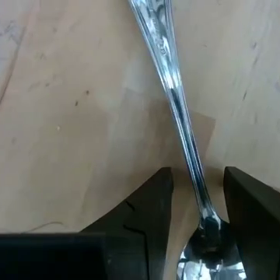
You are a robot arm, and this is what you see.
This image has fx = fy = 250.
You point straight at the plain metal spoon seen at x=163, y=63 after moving 1 inch left and 2 inches up.
